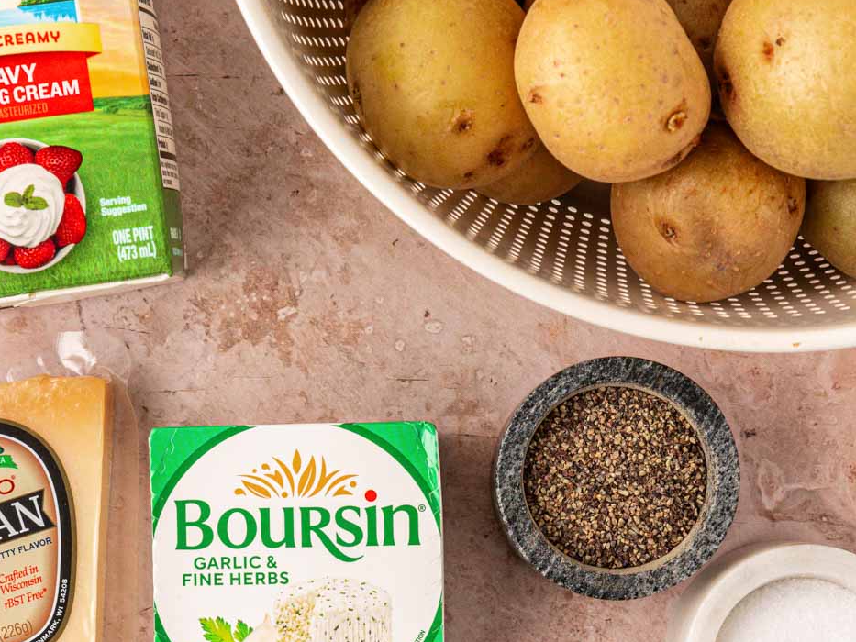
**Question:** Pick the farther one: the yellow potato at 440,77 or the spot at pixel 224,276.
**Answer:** the spot at pixel 224,276

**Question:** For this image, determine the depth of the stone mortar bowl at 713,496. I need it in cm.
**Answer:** 46.4 cm

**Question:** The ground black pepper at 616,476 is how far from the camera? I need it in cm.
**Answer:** 46.8 cm

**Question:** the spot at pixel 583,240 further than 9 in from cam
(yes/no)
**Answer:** yes

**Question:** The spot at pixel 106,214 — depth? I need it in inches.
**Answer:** 17.5 in

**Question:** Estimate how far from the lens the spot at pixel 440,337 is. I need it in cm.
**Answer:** 50.4 cm

